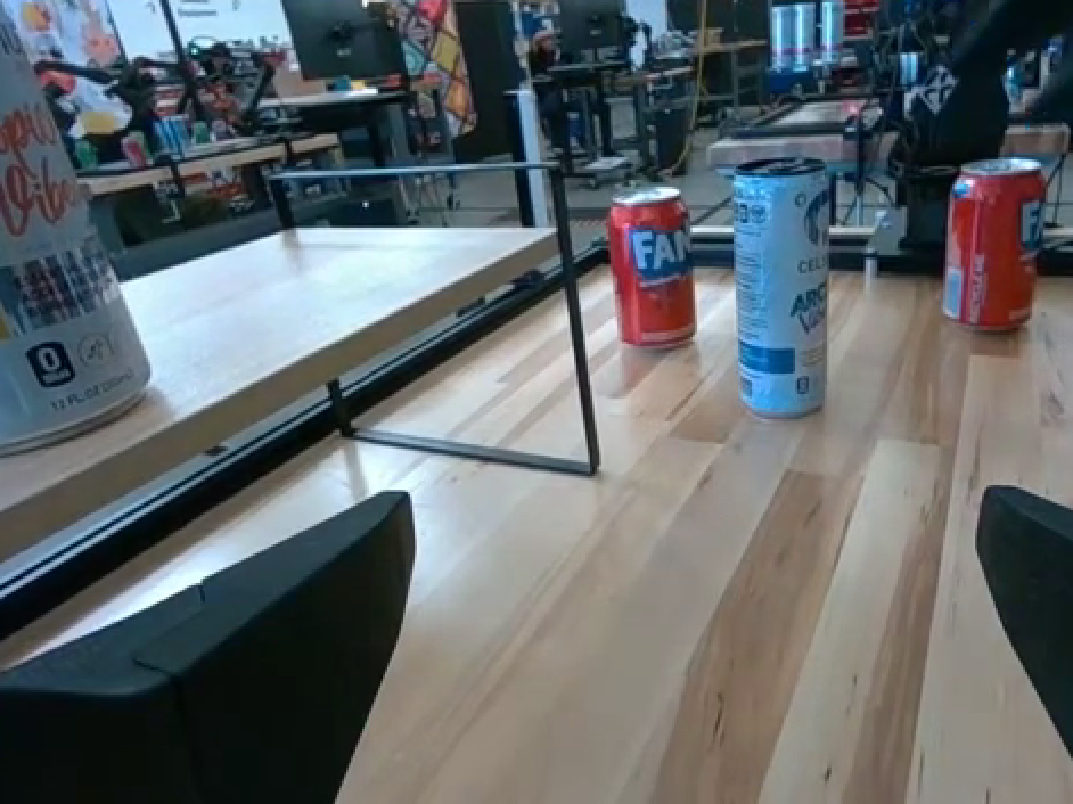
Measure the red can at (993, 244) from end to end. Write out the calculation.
Actual size ≈ 12.7 cm
Edges: (987, 329), (1001, 159)
Size in the image = sqrt((1001 - 987)^2 + (329 - 159)^2) = 171 px
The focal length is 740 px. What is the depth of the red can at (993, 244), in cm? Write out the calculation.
Depth = focal length * actual size / size in the image = 740 * 12.7 / 171 = 55.0 cm
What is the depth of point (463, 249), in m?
0.362
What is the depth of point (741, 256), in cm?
45.4
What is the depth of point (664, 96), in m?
4.063
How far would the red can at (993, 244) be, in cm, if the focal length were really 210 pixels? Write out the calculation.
Depth = focal length * actual size / size in the image = 210 * 12.7 / 171 = 15.6 cm
